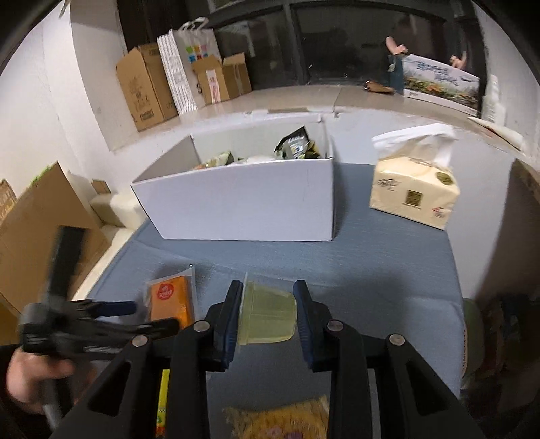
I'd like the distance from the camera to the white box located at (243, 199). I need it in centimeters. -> 24.3 cm.
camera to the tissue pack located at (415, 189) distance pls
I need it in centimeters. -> 22.5 cm.
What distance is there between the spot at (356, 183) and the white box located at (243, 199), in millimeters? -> 228 mm.
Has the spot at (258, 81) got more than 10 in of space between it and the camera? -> Yes.
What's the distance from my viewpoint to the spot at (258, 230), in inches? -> 10.9 in.
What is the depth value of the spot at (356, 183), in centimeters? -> 35.1 cm.
